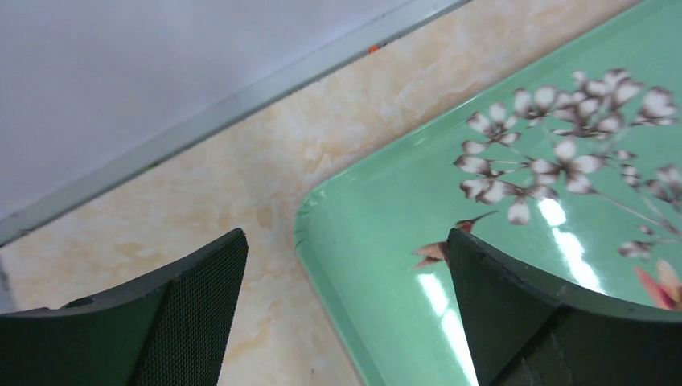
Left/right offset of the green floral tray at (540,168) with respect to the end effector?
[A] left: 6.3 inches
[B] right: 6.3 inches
[B] right: 6.3 inches
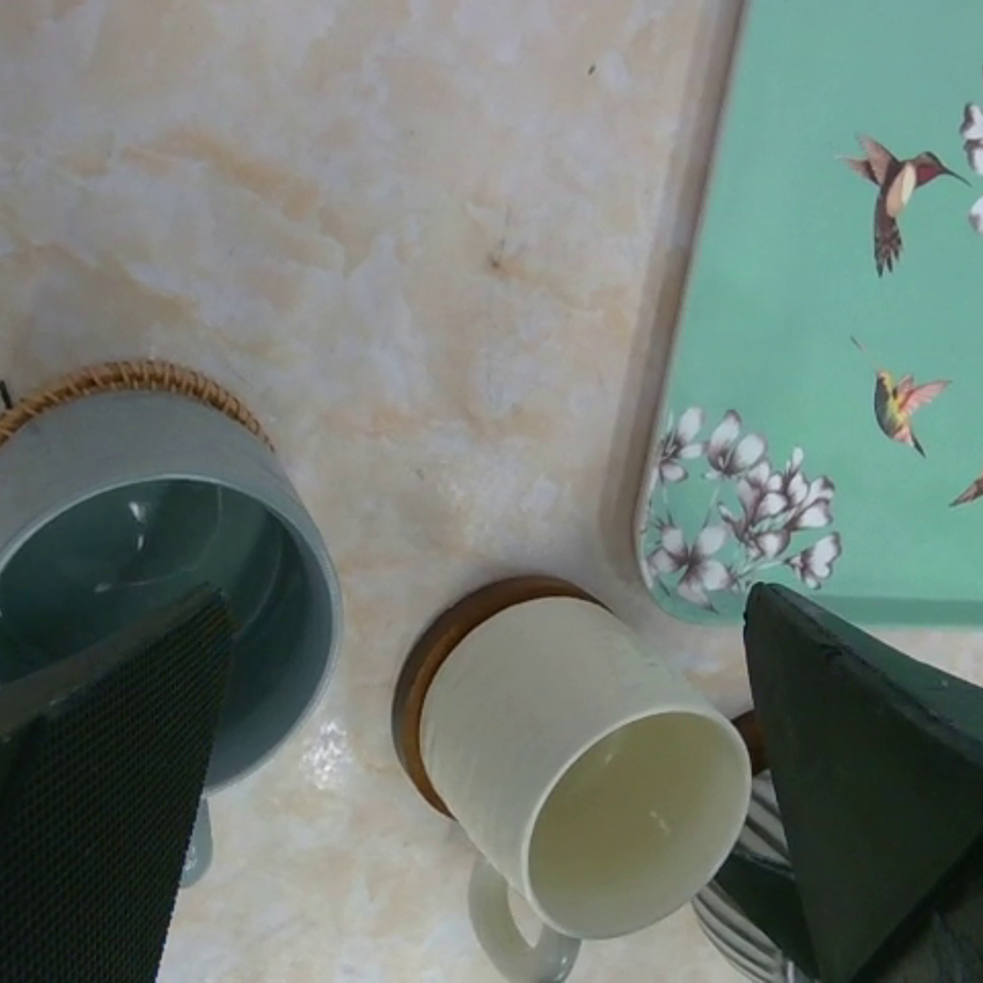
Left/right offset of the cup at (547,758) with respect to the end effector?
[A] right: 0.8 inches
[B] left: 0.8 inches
[A] right: 0.8 inches
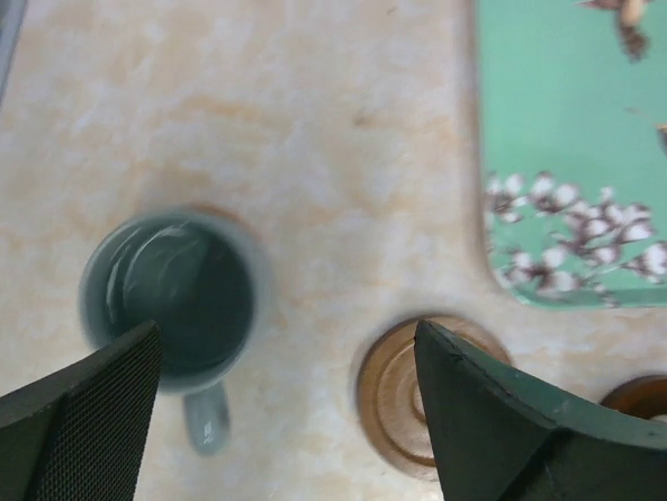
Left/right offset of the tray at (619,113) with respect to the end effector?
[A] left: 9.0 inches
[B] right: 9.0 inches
[B] right: 9.0 inches
